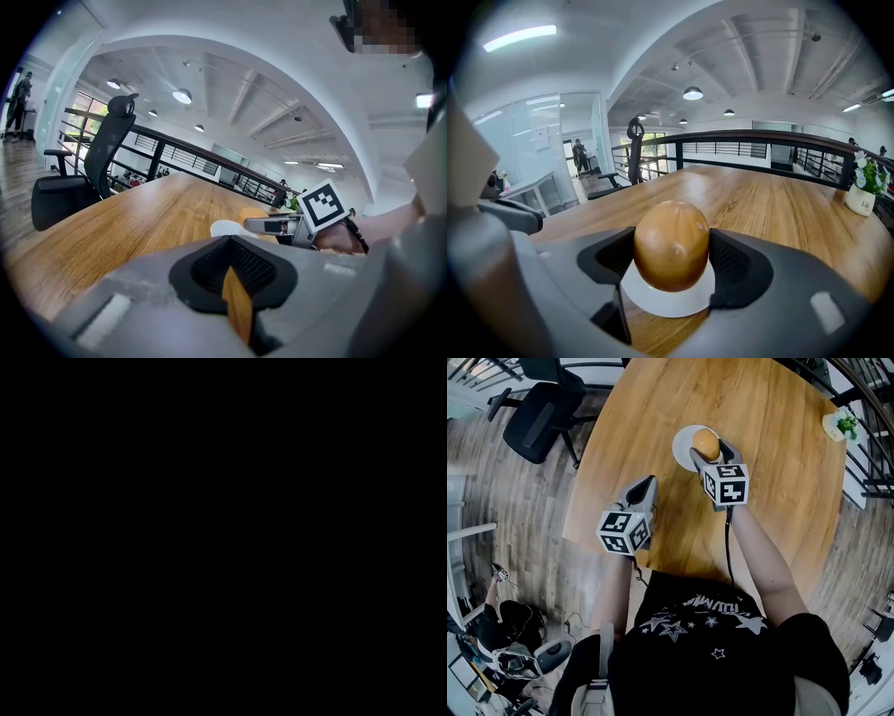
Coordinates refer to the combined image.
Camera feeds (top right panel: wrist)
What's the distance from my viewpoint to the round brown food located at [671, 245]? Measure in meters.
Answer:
roughly 0.06 meters
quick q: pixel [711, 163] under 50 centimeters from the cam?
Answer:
no
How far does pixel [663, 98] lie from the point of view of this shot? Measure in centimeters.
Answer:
roughly 464 centimeters
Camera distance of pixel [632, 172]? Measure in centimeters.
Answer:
roughly 85 centimeters
